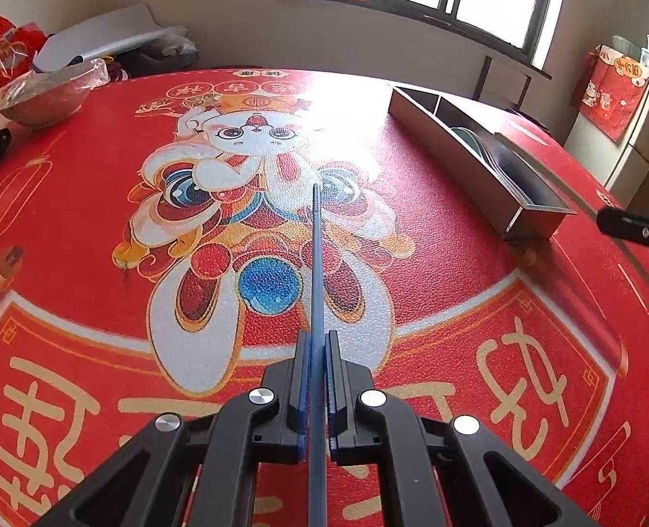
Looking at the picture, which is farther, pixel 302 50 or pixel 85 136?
pixel 302 50

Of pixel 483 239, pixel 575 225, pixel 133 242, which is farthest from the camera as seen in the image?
pixel 575 225

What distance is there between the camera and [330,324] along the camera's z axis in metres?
0.152

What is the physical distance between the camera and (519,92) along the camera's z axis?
127.4 cm

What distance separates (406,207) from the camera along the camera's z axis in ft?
0.763

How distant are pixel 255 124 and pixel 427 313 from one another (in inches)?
10.31

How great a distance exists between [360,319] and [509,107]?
1.840m

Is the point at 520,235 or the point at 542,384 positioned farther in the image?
the point at 520,235

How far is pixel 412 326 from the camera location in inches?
6.23

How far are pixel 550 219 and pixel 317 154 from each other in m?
0.225

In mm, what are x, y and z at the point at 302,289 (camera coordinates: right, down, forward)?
(-12, 14, 165)

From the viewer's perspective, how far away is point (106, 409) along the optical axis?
0.100 meters

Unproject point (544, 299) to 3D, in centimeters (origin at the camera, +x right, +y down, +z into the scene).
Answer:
(16.9, 2.8, 18.8)

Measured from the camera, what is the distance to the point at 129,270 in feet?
0.501

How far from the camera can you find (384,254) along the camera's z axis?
0.192 metres

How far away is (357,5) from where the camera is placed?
0.900 meters

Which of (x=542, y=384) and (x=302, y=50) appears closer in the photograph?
(x=542, y=384)

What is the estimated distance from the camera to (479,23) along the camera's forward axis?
1.097m

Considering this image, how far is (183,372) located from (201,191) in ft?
0.457

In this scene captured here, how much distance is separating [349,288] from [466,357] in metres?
0.078

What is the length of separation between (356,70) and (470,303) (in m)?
1.295

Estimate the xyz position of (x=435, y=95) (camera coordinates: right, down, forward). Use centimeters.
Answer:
(17.0, -25.3, 38.9)

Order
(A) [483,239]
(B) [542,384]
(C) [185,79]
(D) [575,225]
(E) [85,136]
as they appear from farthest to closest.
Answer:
1. (C) [185,79]
2. (D) [575,225]
3. (E) [85,136]
4. (A) [483,239]
5. (B) [542,384]
